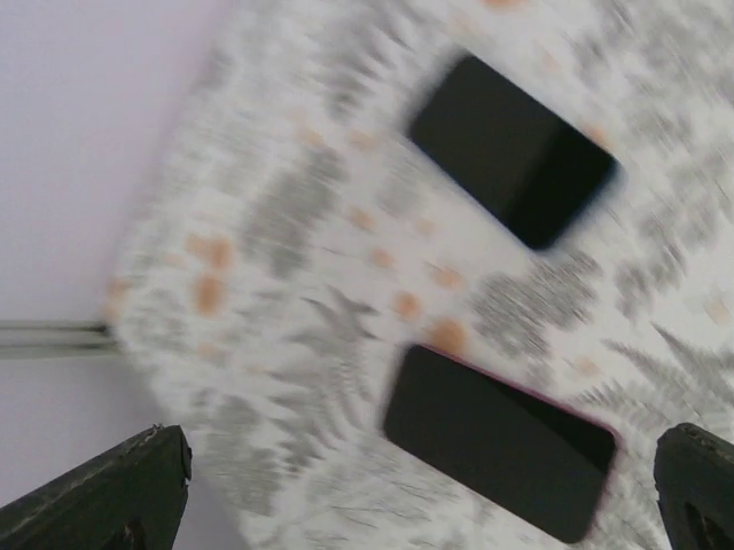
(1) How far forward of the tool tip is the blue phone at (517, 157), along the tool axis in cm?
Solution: The blue phone at (517, 157) is 24.2 cm ahead.
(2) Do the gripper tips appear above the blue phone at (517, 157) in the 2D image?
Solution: No.
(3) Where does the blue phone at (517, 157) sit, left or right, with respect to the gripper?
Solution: I'm going with right.
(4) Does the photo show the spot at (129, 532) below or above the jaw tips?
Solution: In the photo, the spot at (129, 532) is below the jaw tips.
